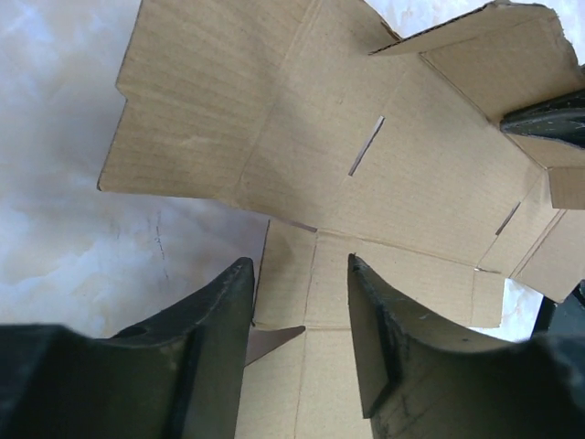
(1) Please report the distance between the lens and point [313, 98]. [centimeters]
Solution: It's roughly 13.6cm from the lens.
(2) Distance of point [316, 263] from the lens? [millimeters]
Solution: Approximately 173mm.
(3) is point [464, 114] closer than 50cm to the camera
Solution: Yep.
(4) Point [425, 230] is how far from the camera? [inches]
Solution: 8.6in or so.
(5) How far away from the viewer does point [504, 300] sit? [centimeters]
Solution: Depth: 30.7cm.
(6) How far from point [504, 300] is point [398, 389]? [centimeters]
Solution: About 29.1cm.
